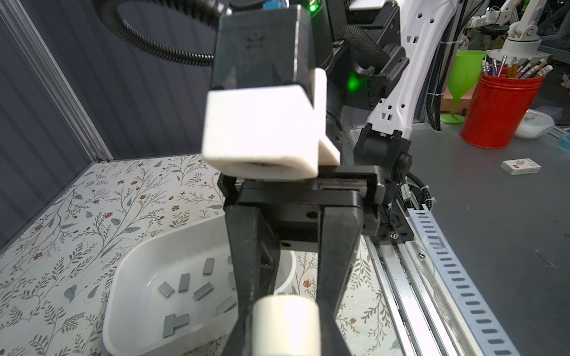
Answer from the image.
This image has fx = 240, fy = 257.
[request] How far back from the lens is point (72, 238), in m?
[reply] 0.481 metres
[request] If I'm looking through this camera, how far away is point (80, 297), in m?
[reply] 0.384 metres
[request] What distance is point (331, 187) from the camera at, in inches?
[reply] 5.3 inches
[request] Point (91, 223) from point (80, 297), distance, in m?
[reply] 0.178 metres
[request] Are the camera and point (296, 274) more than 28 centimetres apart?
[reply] Yes
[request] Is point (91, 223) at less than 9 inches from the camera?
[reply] No
